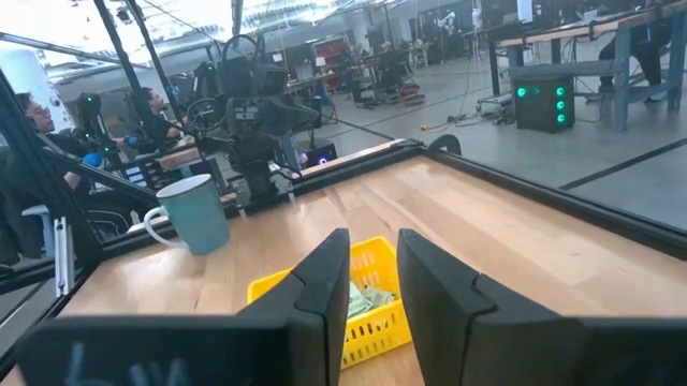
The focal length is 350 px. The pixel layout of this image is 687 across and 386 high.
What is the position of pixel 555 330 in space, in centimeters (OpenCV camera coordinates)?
(2.6, 1.7, 4.2)

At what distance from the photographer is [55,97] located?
383.5 cm

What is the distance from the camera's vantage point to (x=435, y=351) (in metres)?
0.079

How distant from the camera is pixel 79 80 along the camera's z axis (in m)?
3.878

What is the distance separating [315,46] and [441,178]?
4.520 metres

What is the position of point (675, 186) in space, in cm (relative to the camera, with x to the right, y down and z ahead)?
(185.7, -3.3, 191.5)

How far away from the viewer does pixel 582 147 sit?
2.727m

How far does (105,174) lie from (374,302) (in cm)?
59.3

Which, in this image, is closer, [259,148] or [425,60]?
[259,148]

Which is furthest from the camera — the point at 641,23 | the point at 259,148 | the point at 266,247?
the point at 641,23

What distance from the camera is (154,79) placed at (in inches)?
132.82

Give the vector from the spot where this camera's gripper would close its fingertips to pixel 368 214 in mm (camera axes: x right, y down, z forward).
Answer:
(33, 20, 471)

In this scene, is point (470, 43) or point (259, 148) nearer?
point (259, 148)

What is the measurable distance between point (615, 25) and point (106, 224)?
3827mm

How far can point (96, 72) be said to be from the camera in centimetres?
389.9

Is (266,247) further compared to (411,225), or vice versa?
(266,247)

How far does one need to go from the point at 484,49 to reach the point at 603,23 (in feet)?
5.896

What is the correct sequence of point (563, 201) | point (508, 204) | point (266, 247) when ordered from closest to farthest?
point (563, 201), point (508, 204), point (266, 247)

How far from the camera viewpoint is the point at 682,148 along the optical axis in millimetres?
2294

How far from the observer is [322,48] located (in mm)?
4714

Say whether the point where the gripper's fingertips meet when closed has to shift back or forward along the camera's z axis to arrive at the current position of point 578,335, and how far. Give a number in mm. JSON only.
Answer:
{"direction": "back", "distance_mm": 71}

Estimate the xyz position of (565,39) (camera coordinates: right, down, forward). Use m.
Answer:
(2.091, -1.440, 3.226)

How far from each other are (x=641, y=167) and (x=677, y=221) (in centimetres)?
70.7

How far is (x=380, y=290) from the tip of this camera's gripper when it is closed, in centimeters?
27.2

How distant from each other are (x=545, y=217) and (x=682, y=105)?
378.3cm

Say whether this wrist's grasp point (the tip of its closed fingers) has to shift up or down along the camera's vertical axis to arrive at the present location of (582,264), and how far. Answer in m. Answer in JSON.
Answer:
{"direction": "down", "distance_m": 0.054}

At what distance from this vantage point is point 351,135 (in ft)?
13.886
